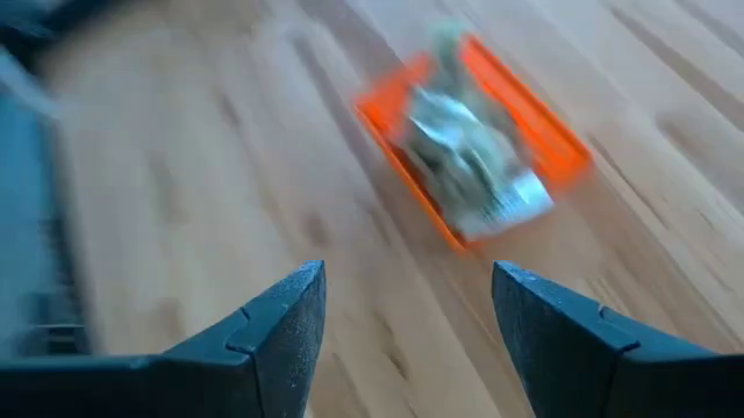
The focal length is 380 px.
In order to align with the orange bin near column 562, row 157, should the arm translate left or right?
Right
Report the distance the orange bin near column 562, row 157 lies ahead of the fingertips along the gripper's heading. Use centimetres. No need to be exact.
17 cm
